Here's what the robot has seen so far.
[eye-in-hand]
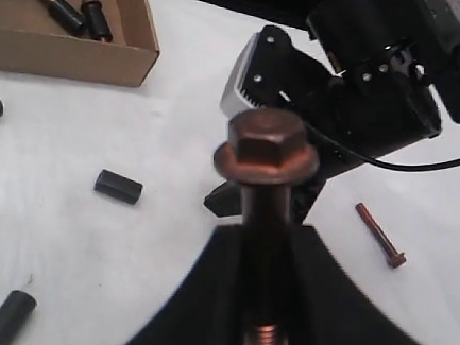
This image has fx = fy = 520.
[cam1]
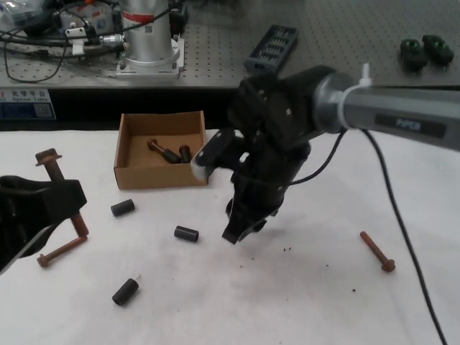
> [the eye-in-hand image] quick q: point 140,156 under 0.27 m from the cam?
no
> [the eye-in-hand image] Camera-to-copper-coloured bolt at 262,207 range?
approximately 0.101 m
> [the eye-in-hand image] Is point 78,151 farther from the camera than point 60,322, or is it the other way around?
point 78,151
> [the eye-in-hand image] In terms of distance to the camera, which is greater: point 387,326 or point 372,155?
point 372,155
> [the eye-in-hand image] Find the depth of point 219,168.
approximately 0.101 m
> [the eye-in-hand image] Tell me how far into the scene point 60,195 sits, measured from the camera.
approximately 0.395 m
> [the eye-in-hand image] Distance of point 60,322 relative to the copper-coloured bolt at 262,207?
approximately 0.289 m
